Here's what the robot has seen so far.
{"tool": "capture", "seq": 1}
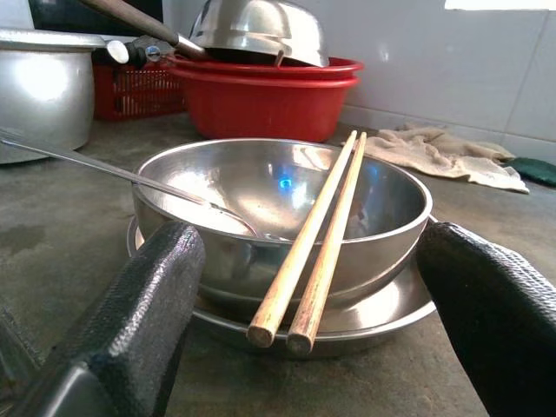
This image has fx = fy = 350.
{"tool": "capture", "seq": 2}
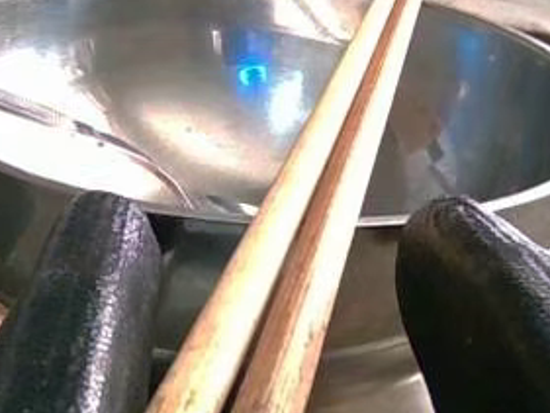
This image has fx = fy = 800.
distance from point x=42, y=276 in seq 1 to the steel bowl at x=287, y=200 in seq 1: 15.1 centimeters.
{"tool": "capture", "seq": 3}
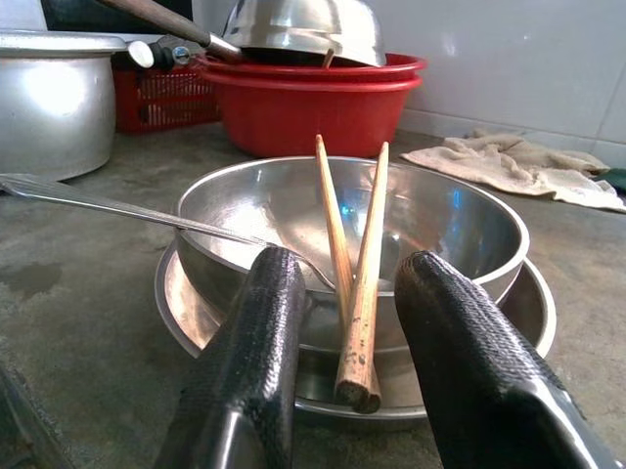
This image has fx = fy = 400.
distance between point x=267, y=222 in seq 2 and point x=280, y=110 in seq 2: 11.3 centimeters.
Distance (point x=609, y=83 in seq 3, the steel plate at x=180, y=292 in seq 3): 53.2 centimeters.
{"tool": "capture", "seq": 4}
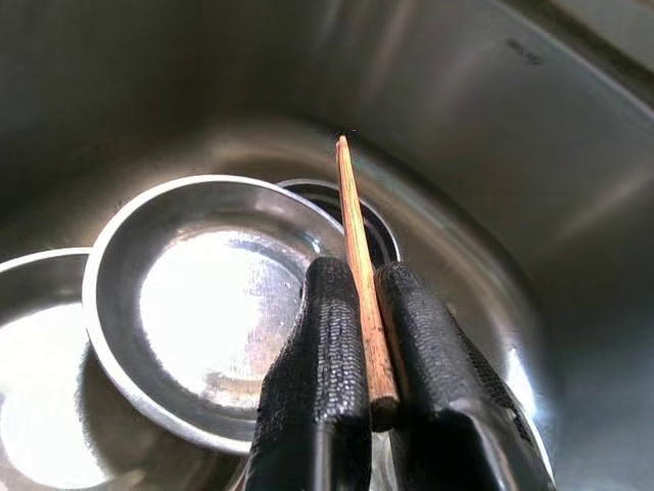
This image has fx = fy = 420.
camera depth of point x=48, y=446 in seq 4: 20.5 centimeters.
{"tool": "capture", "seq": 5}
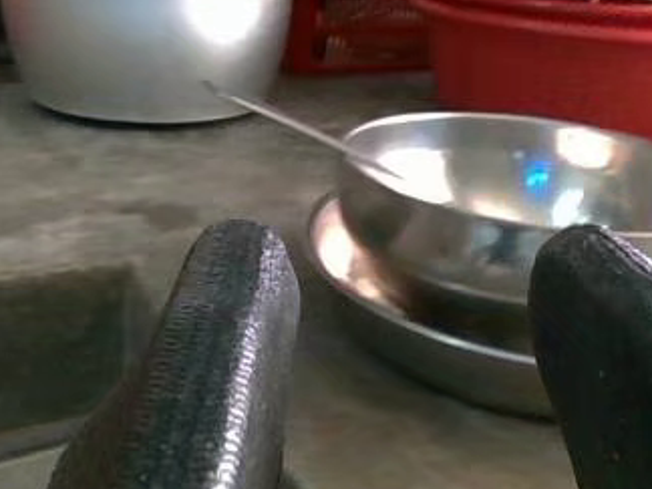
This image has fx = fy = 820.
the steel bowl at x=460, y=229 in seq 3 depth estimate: 19.8 centimeters.
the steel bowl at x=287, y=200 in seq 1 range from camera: 23.1 centimeters.
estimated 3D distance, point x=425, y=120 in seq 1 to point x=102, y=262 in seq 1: 52.2 centimeters.
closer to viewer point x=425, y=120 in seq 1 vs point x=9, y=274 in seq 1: Point x=9, y=274 in seq 1.
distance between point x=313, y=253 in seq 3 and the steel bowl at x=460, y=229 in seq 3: 8.0 centimeters.
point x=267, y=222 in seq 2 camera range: 11.2 centimeters.
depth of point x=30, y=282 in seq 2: 8.2 centimeters.
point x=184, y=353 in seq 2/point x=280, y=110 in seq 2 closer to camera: Point x=184, y=353 in seq 2.
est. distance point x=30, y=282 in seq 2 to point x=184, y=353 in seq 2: 1.8 centimeters.
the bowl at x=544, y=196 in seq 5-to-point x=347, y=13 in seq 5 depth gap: 38.6 centimeters.
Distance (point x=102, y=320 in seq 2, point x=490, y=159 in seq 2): 13.8 centimeters.
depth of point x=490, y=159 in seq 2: 19.3 centimeters.
